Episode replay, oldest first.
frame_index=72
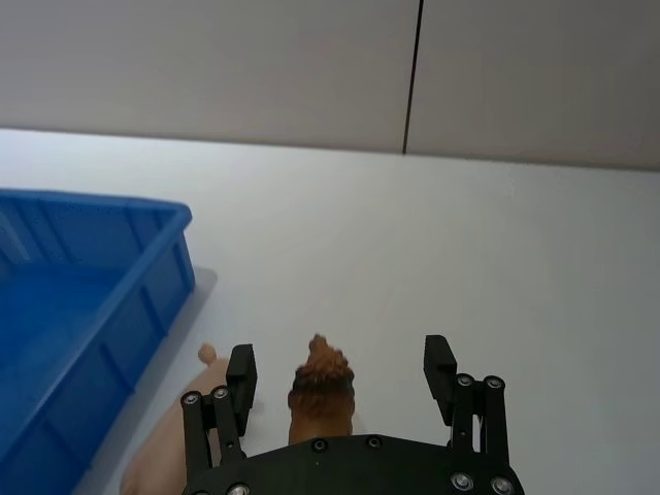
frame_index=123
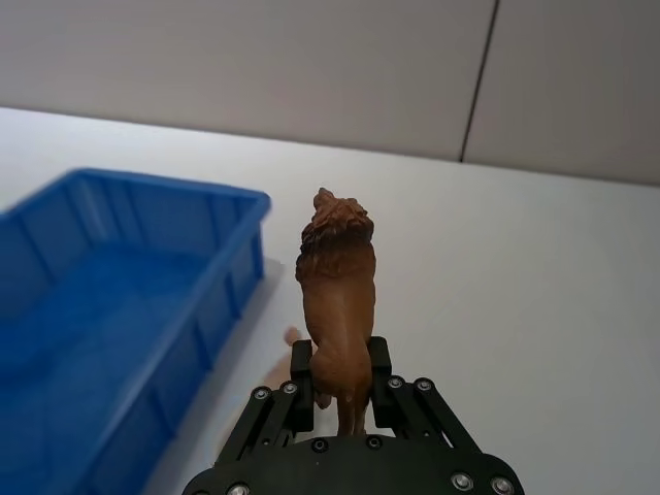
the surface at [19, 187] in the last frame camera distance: 45.9 cm
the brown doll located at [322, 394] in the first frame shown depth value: 19.1 cm
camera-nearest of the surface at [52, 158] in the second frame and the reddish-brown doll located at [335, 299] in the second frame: the reddish-brown doll located at [335, 299] in the second frame
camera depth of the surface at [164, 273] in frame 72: 28.9 cm
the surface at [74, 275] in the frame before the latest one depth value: 34.6 cm
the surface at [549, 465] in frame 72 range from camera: 22.9 cm
